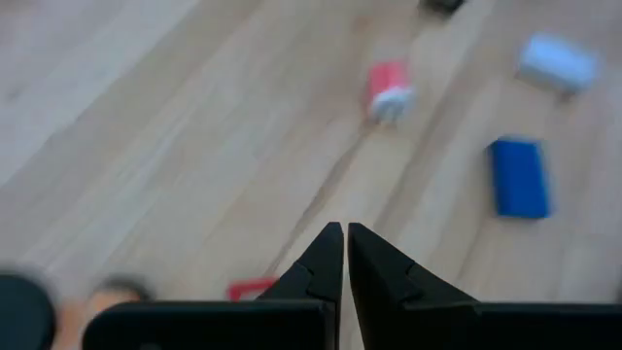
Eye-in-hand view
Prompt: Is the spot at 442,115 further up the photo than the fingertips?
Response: Yes.

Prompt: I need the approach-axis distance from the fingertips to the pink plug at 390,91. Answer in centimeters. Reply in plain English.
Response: Projected onto the approach axis, the distance from the fingertips to the pink plug at 390,91 comes to 15.1 cm.

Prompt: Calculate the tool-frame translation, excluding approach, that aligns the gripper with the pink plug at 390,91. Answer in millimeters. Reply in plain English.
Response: The alignment correction needed for the pink plug at 390,91 in the gripper frame is 48 mm to the right and 36 mm up.

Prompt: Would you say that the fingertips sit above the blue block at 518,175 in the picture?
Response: No.

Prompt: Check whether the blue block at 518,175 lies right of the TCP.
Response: Yes

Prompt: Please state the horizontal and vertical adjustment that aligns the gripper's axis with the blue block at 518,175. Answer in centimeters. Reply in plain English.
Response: To line the gripper up with the blue block at 518,175 in its own frame, it should move 14.9 cm to the right and 2.6 cm down.

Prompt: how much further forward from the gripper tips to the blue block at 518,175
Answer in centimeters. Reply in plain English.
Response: Only counting the approach direction, the blue block at 518,175 is forward of the fingertip plane by 13.4 cm.

